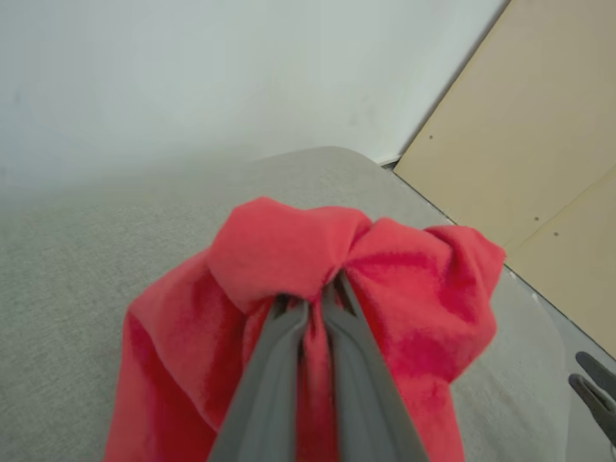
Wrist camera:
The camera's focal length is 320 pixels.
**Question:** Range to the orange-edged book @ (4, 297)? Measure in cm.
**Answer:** I can't see the orange-edged book here.

**Question:** I'm wondering how far the beige board @ (602, 161) is from the spot at pixel (2, 103). Measure in cm.
**Answer:** Approx. 143 centimetres

